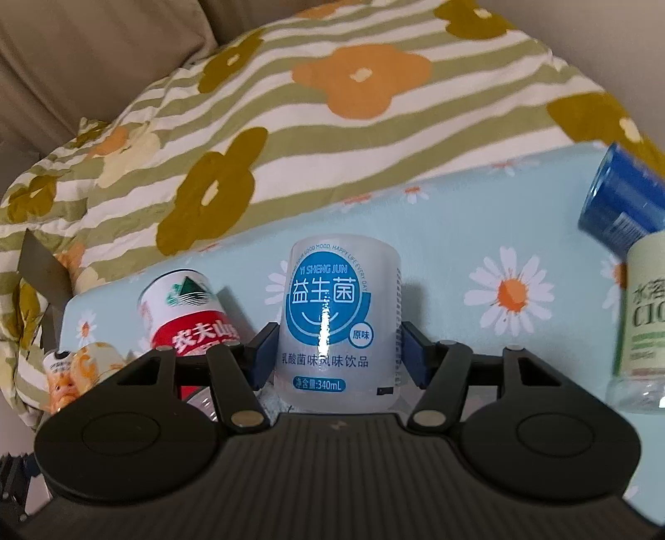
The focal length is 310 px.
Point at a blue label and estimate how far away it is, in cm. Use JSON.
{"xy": [339, 324], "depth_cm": 11.4}
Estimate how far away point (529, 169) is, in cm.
20.7
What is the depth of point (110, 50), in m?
0.707
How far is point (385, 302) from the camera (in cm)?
12.1
